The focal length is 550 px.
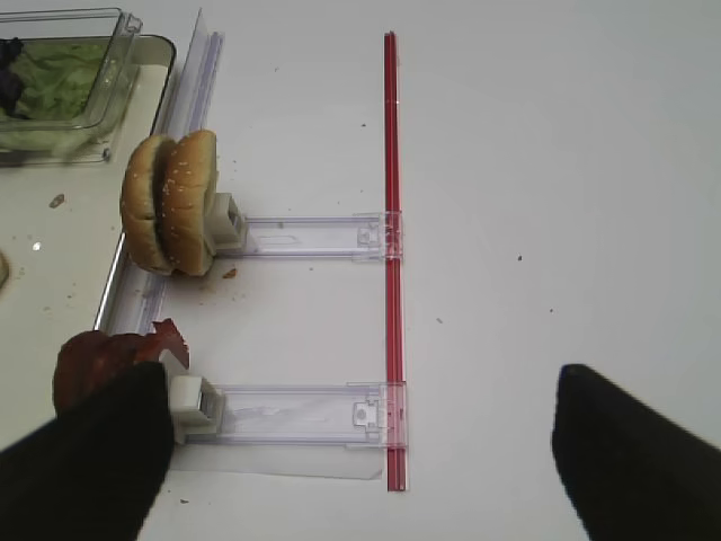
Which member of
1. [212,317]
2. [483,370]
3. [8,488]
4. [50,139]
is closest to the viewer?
[8,488]

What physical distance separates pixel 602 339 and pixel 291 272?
0.686 feet

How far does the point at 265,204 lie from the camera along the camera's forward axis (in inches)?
16.41

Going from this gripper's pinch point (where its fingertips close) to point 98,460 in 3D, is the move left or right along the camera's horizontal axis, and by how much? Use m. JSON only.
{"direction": "left", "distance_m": 0.043}

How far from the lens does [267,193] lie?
0.422 m

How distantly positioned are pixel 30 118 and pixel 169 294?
20.2 cm

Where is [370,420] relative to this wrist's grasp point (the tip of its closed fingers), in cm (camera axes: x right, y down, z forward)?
(0.4, 6.7, 20.9)

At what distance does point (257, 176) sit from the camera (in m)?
0.431

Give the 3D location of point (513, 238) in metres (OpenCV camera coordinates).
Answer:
(0.107, -0.011, 0.393)

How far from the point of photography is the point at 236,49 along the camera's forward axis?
1.685 feet

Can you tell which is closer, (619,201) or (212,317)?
(212,317)

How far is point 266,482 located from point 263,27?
40.9 centimetres

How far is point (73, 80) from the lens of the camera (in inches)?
18.12

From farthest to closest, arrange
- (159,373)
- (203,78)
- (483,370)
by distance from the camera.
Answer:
(203,78), (483,370), (159,373)

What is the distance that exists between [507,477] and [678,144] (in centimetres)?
29.4

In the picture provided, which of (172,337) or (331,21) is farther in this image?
(331,21)

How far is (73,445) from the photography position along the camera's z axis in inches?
3.29

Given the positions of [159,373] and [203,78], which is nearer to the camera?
[159,373]

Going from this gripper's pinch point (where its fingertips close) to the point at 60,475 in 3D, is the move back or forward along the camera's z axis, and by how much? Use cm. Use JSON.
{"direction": "back", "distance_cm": 4.0}

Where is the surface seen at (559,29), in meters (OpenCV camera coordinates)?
(0.180, -0.206, 0.511)

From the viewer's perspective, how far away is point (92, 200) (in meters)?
0.423

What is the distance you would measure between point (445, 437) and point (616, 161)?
0.253 m

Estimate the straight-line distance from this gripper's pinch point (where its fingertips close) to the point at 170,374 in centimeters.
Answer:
20.9

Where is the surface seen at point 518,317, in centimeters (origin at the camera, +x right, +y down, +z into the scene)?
(10.2, 4.2, 36.1)

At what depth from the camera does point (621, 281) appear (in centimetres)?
37.2

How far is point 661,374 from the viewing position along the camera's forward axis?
1.109ft

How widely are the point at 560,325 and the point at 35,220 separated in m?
0.383
